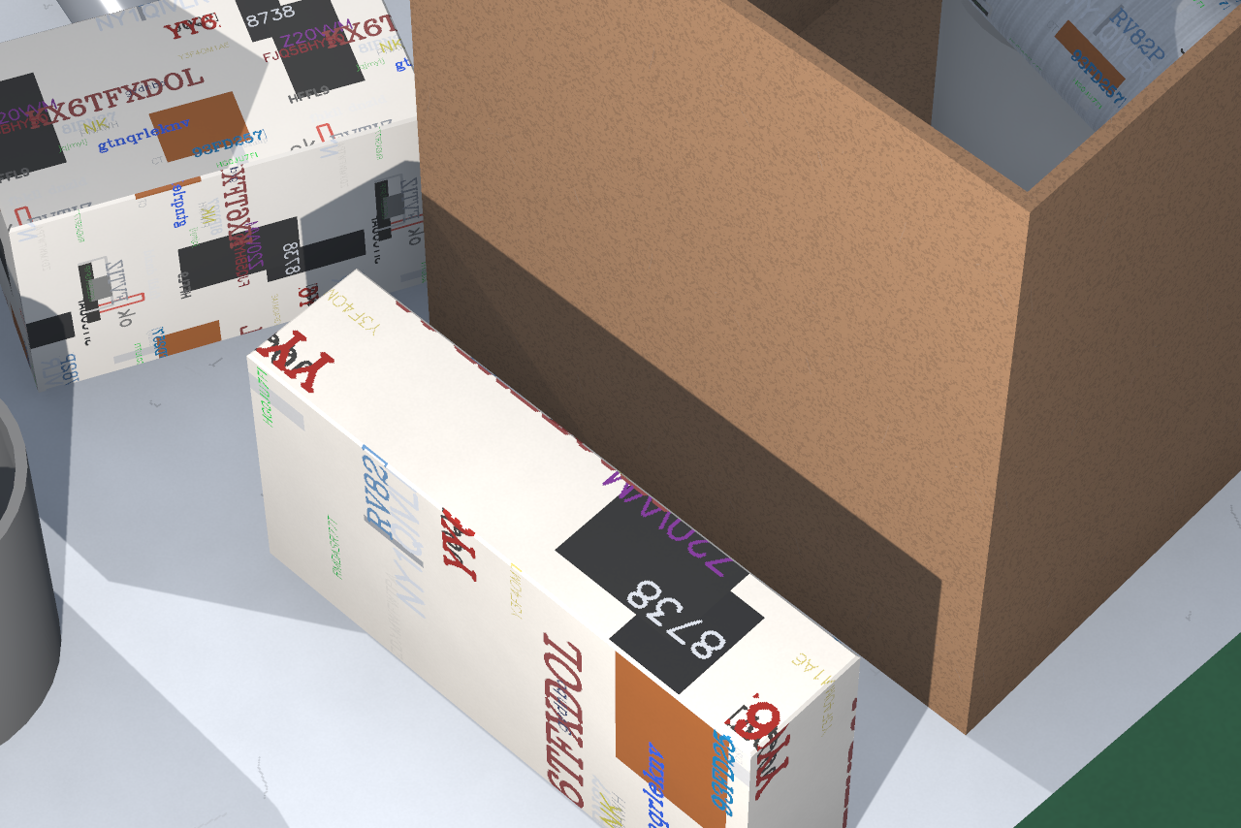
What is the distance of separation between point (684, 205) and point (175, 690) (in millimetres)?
200

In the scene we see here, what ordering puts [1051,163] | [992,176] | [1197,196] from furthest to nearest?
[1051,163], [1197,196], [992,176]

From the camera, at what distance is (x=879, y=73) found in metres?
1.25

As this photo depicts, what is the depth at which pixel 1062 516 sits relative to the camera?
107.7 centimetres

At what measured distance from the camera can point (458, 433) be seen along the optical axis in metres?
1.07

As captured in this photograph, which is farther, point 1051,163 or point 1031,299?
point 1051,163

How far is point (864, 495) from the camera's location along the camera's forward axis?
1.08 metres

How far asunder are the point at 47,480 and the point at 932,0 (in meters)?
0.31

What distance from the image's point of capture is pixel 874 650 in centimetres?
112.7

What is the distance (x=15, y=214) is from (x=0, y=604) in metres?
0.12

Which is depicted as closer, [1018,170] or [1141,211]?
[1141,211]

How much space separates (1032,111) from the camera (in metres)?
1.17

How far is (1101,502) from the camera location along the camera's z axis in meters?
1.09

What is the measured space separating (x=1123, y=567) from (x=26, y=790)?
30.0 cm

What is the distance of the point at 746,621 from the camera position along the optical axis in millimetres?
1032

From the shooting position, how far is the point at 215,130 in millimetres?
1149

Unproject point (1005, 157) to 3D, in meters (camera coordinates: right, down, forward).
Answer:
(0.109, -0.073, 1.191)

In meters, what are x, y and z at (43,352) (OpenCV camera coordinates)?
(-0.161, -0.017, 1.173)

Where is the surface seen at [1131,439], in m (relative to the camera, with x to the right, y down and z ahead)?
(0.132, 0.007, 1.085)

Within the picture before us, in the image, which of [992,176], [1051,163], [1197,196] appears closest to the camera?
[992,176]

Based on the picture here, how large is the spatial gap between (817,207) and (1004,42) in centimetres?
16.9

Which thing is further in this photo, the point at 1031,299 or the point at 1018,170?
the point at 1018,170

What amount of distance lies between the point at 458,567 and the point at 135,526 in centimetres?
13.2
